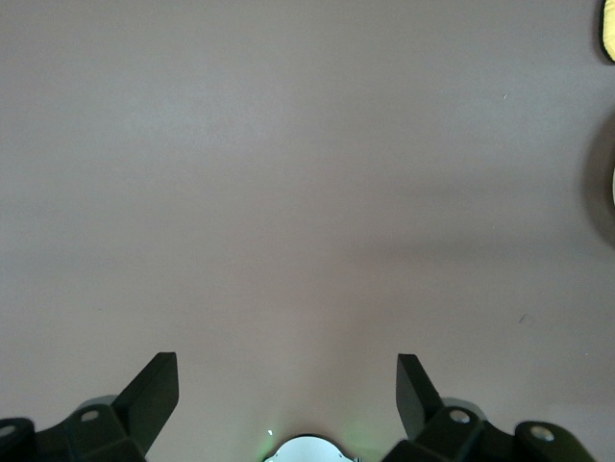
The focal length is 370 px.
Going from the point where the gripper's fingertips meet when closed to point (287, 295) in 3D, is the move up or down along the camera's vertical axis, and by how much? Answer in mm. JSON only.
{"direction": "down", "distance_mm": 45}

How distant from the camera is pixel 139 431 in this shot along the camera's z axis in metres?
0.12

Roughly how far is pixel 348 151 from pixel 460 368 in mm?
441

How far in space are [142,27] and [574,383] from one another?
95.4 cm

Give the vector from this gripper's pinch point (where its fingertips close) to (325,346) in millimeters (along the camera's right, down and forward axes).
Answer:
(37, 141, 514)

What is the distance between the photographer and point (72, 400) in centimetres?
72.7

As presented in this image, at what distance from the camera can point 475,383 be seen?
68.4cm

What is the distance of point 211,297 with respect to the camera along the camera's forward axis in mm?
665

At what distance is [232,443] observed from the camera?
73.5cm

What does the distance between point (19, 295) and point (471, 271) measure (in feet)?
2.67

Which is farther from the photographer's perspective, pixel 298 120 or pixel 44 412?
pixel 44 412

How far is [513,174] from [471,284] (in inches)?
7.65

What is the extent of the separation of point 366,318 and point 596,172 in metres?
0.44

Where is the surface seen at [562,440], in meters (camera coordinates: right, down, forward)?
(0.065, 0.053, 0.095)

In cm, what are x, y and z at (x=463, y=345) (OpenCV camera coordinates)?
(27.6, 19.8, 66.7)

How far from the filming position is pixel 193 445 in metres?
0.74

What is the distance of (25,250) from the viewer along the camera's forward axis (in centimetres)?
65.9

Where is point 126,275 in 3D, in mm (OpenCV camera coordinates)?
(-329, 72, 662)

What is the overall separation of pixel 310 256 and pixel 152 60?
402mm

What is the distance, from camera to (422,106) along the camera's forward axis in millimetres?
577

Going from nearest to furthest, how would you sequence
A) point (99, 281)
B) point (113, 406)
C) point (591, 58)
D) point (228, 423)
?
point (113, 406) → point (591, 58) → point (99, 281) → point (228, 423)

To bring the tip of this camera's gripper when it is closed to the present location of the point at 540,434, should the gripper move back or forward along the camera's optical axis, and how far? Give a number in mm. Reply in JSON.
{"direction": "back", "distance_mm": 68}

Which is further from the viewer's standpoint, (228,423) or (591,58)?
(228,423)

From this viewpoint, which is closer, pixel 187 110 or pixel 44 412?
pixel 187 110

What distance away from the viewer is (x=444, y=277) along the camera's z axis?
0.64m

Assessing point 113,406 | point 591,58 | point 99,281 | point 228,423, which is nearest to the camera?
point 113,406

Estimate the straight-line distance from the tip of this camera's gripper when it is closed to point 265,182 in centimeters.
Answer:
47.8
